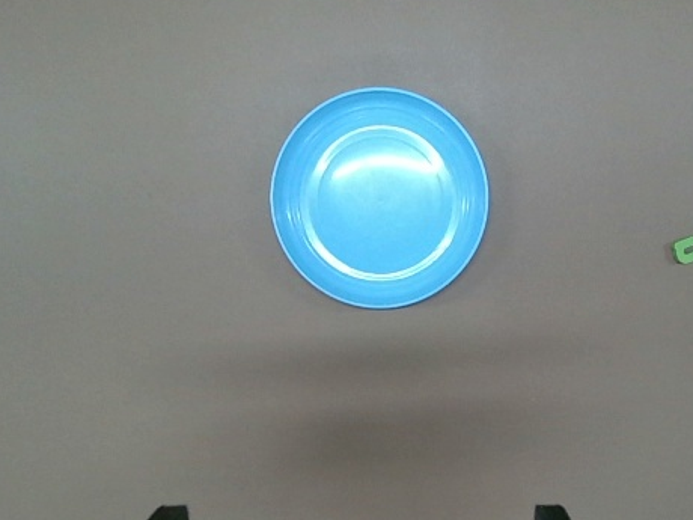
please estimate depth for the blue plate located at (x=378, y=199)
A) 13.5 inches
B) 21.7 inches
B)
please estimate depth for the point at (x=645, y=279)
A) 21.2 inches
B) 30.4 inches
A)
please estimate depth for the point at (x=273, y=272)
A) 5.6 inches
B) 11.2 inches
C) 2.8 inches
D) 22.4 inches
D)
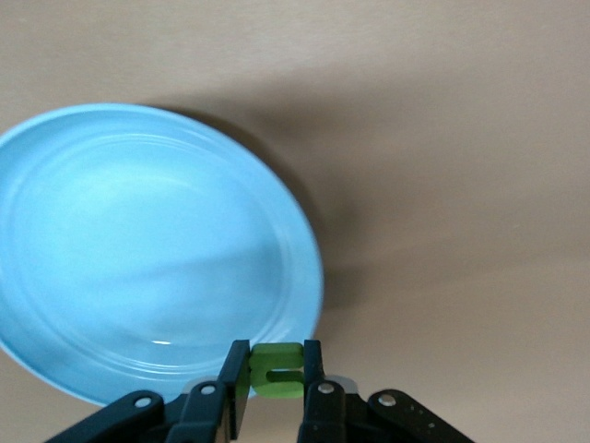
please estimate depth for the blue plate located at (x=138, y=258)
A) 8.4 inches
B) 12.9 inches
A)
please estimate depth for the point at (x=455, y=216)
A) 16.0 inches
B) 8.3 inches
B)
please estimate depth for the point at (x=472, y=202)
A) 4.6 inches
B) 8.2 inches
B)
